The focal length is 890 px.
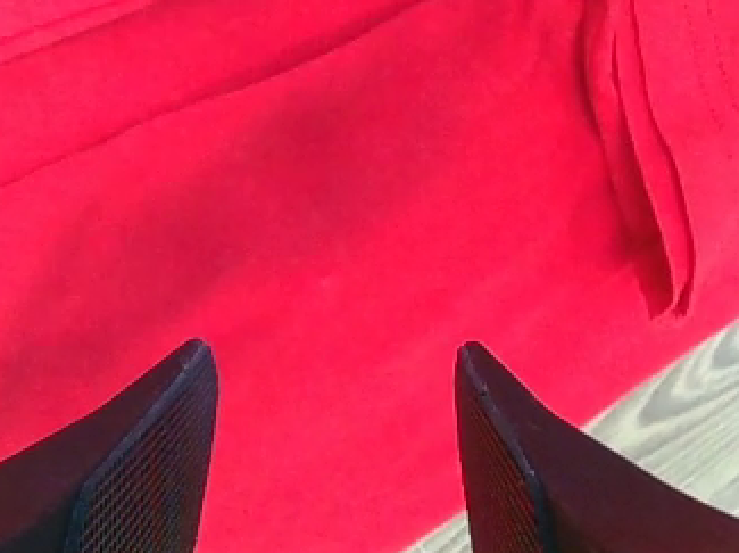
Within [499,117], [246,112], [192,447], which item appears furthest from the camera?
[499,117]

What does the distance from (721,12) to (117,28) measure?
146 millimetres

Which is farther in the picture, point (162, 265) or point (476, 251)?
point (476, 251)

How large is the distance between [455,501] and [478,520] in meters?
0.116

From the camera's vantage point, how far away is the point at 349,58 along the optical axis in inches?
7.44

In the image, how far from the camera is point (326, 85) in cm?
18.9

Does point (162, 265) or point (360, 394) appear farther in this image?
point (360, 394)

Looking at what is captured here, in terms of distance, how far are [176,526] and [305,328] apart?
85 millimetres

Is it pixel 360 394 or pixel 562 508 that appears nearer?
pixel 562 508

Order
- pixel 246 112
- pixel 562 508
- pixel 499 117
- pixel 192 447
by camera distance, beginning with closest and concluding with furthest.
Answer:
pixel 562 508 → pixel 192 447 → pixel 246 112 → pixel 499 117

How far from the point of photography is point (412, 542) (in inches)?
9.09

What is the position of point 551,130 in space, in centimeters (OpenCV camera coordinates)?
(4.4, -3.5, 21.5)

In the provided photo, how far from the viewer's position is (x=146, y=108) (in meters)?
0.175

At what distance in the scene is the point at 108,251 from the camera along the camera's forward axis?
0.178 meters

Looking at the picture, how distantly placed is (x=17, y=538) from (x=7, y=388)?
0.118 m

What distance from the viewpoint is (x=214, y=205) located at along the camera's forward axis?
0.185m

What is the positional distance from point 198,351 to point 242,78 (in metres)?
0.068

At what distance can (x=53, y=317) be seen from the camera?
6.98 inches

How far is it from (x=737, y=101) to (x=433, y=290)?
95mm

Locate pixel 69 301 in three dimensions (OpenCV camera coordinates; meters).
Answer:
(-0.060, 0.005, 0.177)

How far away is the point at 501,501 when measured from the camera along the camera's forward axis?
0.100 metres

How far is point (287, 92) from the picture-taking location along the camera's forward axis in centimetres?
18.5

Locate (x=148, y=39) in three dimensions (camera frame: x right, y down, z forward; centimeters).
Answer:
(-4.3, -4.6, 17.2)
